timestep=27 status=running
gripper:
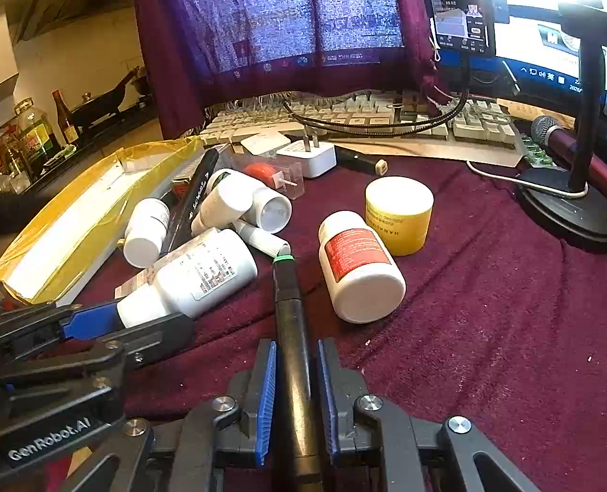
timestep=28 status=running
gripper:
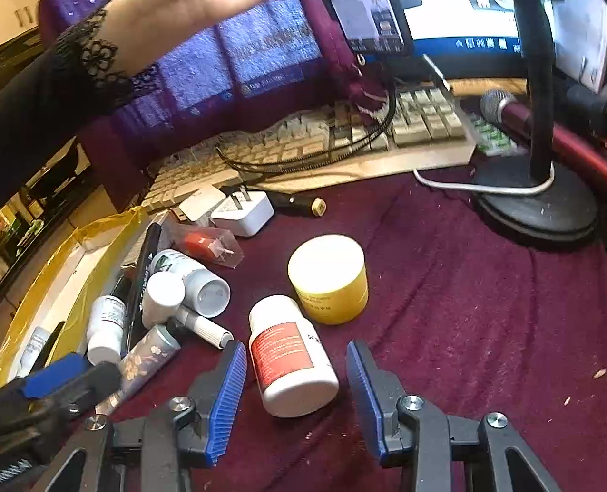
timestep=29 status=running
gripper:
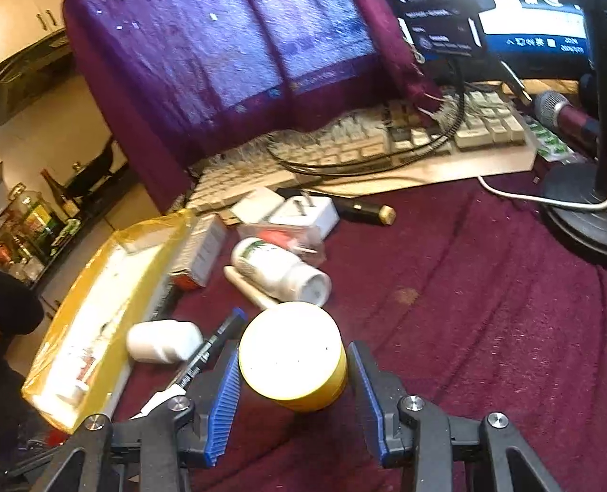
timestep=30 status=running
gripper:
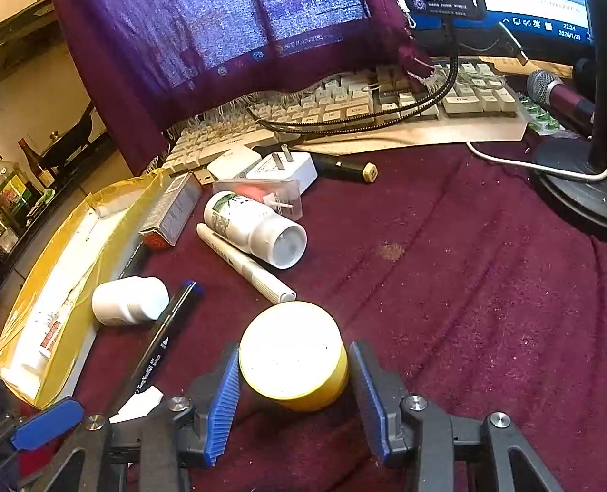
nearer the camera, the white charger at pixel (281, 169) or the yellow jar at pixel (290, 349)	The yellow jar.
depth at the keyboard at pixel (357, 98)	27.1 centimetres.
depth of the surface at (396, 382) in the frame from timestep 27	10.6 centimetres.
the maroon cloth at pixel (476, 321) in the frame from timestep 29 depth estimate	13.2 centimetres.
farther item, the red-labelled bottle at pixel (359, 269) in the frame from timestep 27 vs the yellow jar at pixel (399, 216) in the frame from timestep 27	The yellow jar.
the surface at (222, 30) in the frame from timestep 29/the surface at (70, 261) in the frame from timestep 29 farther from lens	The surface at (70, 261) in the frame from timestep 29.
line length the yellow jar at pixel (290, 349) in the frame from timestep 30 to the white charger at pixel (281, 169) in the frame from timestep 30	15.4 centimetres.
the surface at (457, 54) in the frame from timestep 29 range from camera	13.8 centimetres.
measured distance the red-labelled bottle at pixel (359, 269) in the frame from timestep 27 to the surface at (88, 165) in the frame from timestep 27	107.3 centimetres.
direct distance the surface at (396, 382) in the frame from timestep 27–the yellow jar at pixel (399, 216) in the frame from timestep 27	8.3 centimetres.
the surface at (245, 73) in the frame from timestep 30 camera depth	30.8 centimetres.
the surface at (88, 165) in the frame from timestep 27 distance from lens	79.9 centimetres.
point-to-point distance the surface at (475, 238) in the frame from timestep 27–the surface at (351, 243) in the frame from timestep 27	9.4 centimetres.
